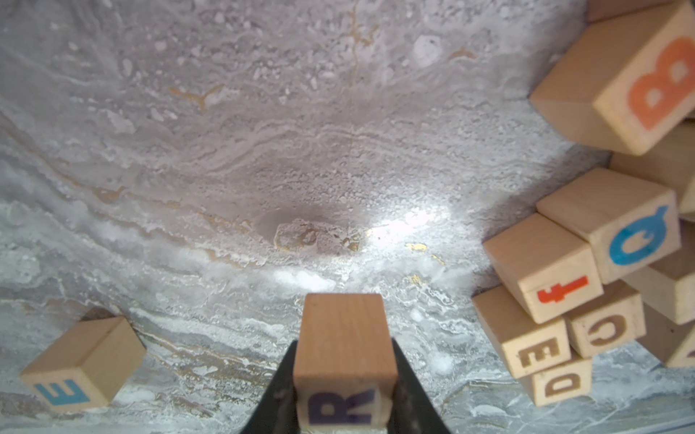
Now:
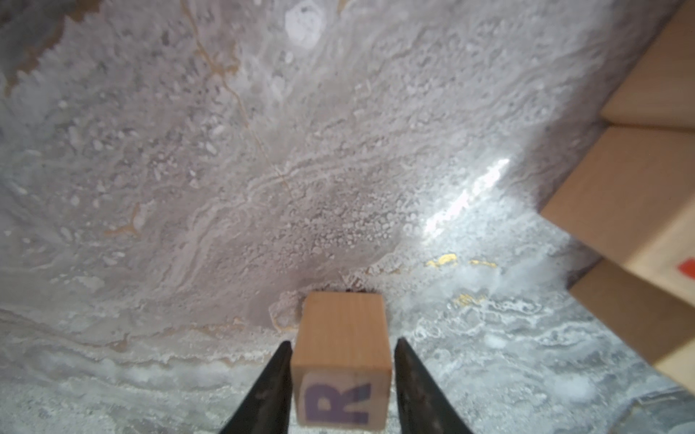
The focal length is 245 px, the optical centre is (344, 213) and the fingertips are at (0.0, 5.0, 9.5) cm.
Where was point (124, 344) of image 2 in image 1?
[114, 196]
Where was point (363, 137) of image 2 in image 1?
[417, 142]
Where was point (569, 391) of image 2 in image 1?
[438, 365]
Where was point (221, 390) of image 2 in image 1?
[188, 277]
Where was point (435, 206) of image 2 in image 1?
[433, 209]
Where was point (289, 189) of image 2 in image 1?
[351, 146]
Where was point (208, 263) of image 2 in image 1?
[251, 165]
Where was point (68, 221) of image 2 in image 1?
[139, 58]
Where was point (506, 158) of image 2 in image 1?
[483, 202]
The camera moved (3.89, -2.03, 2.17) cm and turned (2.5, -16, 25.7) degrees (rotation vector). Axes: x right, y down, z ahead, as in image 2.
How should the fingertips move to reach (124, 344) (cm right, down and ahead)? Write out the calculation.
Match in image 1: (114, 196)
Lens distortion: small
Without the rotation = (114, 196) rotated by (-2.5, 16, -25.7) degrees = (230, 279)
Disparity in x = 230 - 124 = 106 px
Pixels from centre = 230 - 344 = -114 px
Depth = (focal length * move right - pixels from centre * move ahead) / disparity = (245 * 3.89 - (-114) * 2.17) / 106 = (953.05 - (-247.38)) / 106 = 1200.43 / 106 = 11.3 cm
Right of the camera: about -10.2 cm
Down from the camera: about 5.7 cm
From the fingertips = (right, down, depth) - fingertips = (-10.2, 5.7, 11.3) - (0.0, 5.0, 9.5) = (-10.2, 0.7, 1.8) cm
Between the fingers? no
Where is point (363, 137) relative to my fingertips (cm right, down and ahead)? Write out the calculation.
Match in image 1: (417, 142)
Lens distortion: small
Without the rotation = (417, 142) rotated by (-2.5, 16, -25.7) degrees = (454, 103)
Disparity in x = 454 - 363 = 91 px
Pixels from centre = 454 - 344 = 110 px
Depth = (focal length * move right - pixels from centre * move ahead) / disparity = (245 * 3.89 - 110 * 2.17) / 91 = (953.05 - 238.7) / 91 = 714.35 / 91 = 7.9 cm
Right of the camera = (x - centre x) * depth / focal length = (363 - 344) * 7.9 / 245 = 0.6 cm
Down from the camera = (y - centre y) * depth / focal length = (137 - 213) * 7.9 / 245 = -2.5 cm
From the fingertips = (right, down, depth) - fingertips = (0.6, -2.5, 7.9) - (0.0, 5.0, 9.5) = (0.6, -7.5, -1.6) cm
Between the fingers? no
